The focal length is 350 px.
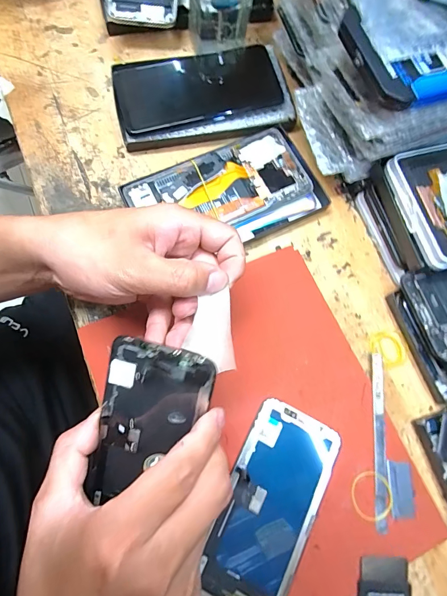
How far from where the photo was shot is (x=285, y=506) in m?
0.27

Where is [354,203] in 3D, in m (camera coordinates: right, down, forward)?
(0.128, -0.093, 0.349)

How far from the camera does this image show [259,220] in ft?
1.09

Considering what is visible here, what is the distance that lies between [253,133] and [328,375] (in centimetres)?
23.5

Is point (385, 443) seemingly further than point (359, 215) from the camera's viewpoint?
No

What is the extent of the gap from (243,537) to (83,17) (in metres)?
0.52

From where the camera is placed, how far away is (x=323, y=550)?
0.27 meters

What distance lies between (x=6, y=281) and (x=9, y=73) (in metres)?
0.25

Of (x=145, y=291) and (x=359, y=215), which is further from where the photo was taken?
(x=359, y=215)

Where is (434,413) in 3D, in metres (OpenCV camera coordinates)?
(0.171, 0.093, 0.298)

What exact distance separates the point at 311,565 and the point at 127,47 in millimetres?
503

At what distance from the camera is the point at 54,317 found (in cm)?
48.5

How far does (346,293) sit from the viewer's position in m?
0.32

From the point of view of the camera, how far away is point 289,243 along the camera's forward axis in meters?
0.33

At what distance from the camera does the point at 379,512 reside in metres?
0.27

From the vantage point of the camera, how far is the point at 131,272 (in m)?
0.21

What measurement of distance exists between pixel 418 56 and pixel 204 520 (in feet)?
1.02

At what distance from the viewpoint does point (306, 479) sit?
0.28m

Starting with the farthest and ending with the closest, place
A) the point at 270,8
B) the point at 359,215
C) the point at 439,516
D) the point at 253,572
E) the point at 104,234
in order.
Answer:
the point at 270,8, the point at 359,215, the point at 439,516, the point at 253,572, the point at 104,234

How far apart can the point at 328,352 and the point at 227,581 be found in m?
0.18

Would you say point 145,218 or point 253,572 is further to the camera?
point 253,572

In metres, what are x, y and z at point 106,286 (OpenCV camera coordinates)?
(-0.071, -0.007, 0.212)

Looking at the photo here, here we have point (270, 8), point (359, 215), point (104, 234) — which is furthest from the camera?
point (270, 8)
